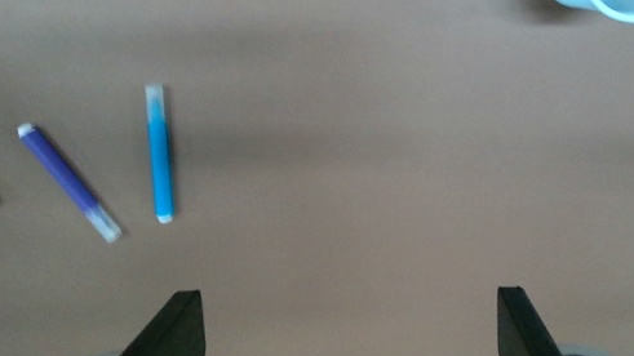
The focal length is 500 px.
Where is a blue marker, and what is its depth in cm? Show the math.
Position in the image: (32, 136)
Opposite edges: (23, 125), (117, 238)
Apparent size = √((117 - 23)² + (238 - 125)²) = 147 px
Actual size ≈ 13.6 cm
Depth = focal length · actual size / apparent size = 500 · 13.6 / 147 = 46.3 cm
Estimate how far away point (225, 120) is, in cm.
46.7
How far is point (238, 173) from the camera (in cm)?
48.0
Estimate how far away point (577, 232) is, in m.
0.50
